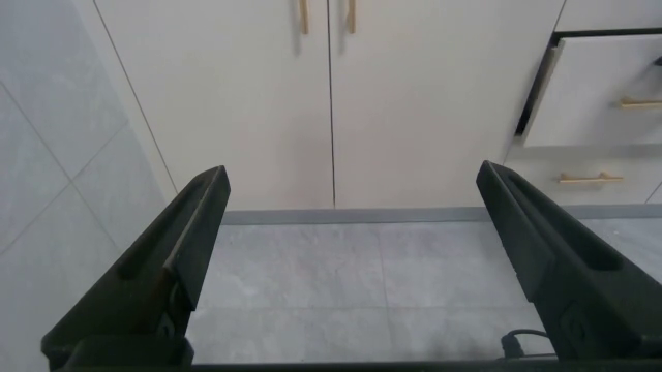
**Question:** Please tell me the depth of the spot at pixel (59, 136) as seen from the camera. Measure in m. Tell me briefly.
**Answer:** 0.533 meters from the camera.

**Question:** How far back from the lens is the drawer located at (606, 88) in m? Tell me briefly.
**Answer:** Somewhere near 0.693 meters.

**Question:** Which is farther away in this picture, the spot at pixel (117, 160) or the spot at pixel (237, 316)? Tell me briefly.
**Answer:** The spot at pixel (237, 316), by depth.

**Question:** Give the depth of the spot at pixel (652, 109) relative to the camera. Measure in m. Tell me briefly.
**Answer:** The depth is 0.721 meters.

